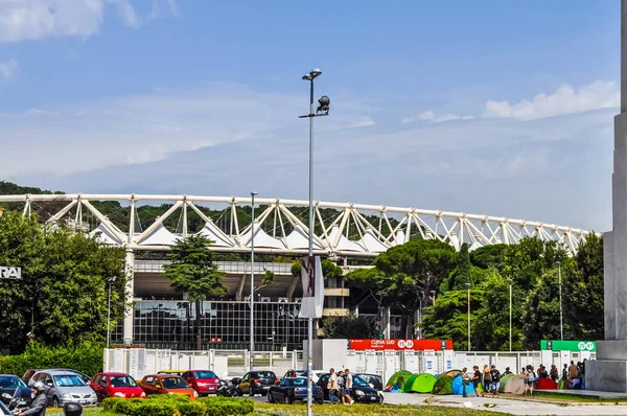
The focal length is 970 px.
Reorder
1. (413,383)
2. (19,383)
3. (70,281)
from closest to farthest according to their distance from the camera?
1. (19,383)
2. (413,383)
3. (70,281)

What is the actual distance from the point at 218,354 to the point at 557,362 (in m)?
26.9

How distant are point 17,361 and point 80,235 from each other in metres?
20.0

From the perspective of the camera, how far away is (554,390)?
44.2 m

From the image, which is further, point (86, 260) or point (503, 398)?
point (86, 260)

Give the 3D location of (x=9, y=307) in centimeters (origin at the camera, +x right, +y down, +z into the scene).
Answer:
(-2094, 688, 6700)

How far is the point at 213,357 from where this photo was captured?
213ft

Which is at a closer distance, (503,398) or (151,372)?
(503,398)

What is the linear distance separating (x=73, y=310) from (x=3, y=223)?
8019mm

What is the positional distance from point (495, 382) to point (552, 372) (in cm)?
478

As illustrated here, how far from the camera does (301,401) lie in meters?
41.8

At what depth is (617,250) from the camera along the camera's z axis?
129 feet

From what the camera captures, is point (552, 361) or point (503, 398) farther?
point (552, 361)

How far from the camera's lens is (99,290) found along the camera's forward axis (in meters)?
71.7

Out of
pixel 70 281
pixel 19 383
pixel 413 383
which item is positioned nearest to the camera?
pixel 19 383

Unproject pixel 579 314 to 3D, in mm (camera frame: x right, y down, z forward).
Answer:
(19880, 7929, 72625)

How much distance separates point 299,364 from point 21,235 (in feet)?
74.0

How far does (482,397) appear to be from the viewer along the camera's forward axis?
4578 centimetres

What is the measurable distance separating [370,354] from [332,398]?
69.4ft

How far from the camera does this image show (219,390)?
48.0 metres

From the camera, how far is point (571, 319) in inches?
2950

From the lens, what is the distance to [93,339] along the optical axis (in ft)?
230

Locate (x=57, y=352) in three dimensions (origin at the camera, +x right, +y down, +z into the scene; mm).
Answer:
(-15960, 9041, 60688)
